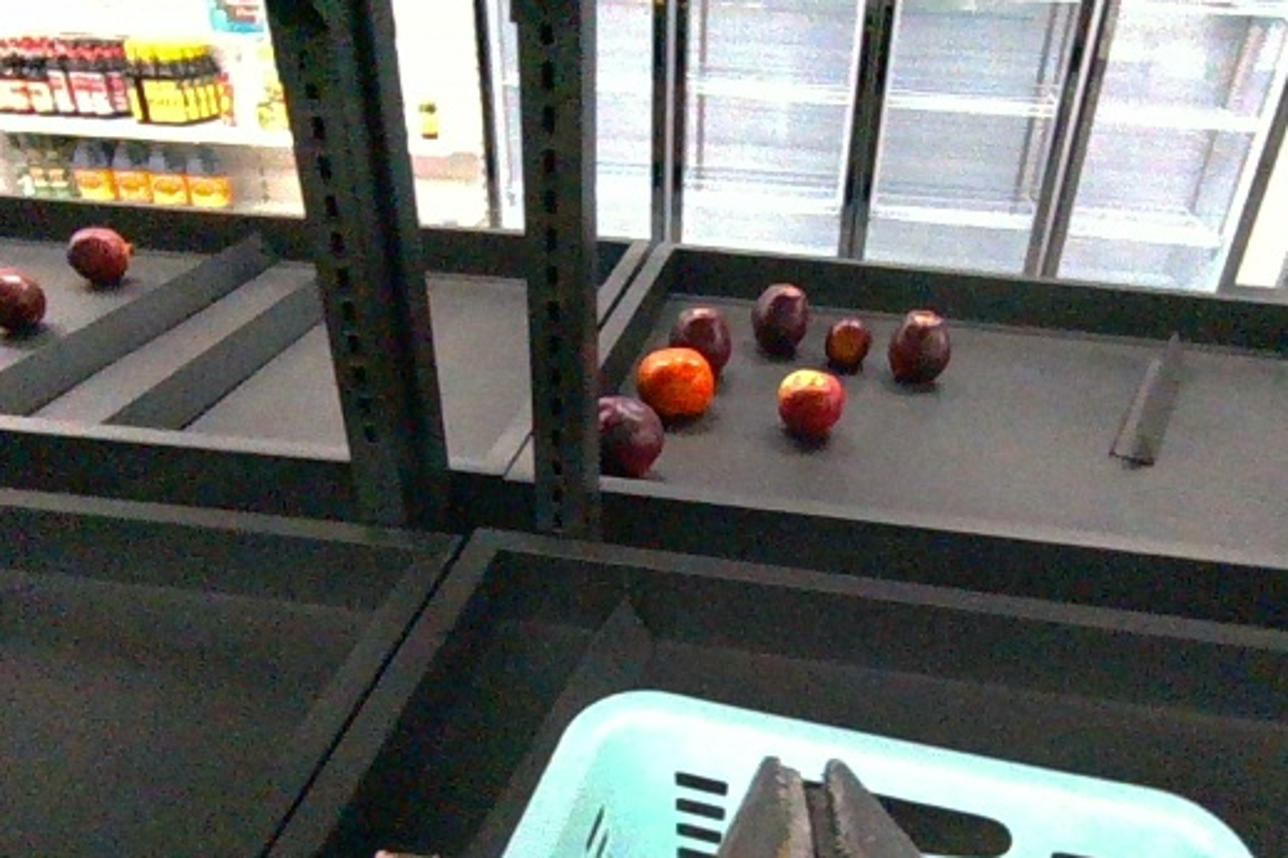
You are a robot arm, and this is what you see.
[request] From the camera's view, compared with the dark shelf tray at pixel (x=520, y=637), is the apple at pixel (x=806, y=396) right or left?
[reply] right
[request] Is the apple thinner than 5 cm across? Return a boolean.
[reply] false
[request] Is the apple located up or down from the dark shelf tray at pixel (x=520, y=637), as seen in the picture?
[reply] up
